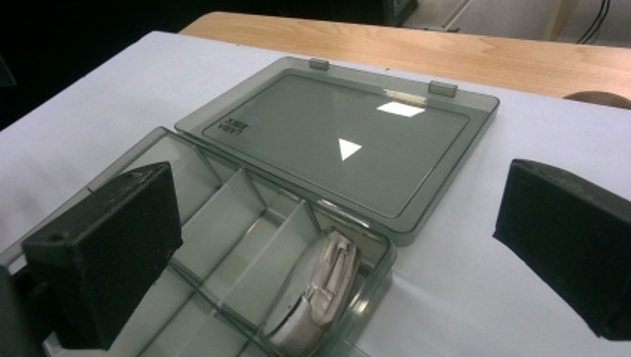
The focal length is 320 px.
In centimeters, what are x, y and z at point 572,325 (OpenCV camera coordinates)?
(11.0, 6.3, 13.8)

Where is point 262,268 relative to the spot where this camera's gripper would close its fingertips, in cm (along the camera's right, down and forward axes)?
(-3.3, 3.6, 3.9)

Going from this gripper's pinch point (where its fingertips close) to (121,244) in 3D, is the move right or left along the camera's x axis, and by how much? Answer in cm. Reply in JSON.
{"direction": "left", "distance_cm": 4.7}

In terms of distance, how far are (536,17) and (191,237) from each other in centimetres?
180.0

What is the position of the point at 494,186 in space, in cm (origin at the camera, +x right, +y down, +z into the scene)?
(10.5, 0.5, 18.8)

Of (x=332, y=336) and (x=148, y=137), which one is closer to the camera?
(x=332, y=336)

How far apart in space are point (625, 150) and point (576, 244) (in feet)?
0.576

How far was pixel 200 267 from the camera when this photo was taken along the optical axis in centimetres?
18.7

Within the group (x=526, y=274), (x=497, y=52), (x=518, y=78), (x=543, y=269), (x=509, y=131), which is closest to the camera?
(x=543, y=269)

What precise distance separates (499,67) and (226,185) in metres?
0.257

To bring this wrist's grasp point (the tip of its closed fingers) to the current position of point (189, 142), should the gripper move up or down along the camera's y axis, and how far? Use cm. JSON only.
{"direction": "up", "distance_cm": 3.1}

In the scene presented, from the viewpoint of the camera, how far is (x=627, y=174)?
0.173 meters

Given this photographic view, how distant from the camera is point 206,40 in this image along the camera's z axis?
16.46 inches

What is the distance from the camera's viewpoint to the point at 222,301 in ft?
0.453

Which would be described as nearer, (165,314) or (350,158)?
(165,314)

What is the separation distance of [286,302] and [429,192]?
10.9 cm

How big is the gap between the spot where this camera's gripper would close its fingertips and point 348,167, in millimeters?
111

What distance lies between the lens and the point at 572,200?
62 mm

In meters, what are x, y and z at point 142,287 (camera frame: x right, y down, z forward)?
(-0.037, 0.023, 0.068)

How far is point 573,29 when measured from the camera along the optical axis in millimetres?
1298

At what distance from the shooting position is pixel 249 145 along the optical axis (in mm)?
251

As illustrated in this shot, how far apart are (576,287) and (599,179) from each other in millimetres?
155

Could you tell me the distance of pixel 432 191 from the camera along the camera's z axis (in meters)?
0.194

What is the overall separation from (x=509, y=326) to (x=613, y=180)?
0.102 meters

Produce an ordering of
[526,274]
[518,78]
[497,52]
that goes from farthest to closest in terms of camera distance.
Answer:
[497,52] → [518,78] → [526,274]

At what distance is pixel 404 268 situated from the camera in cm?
17.2

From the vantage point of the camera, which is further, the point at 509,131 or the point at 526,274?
the point at 509,131
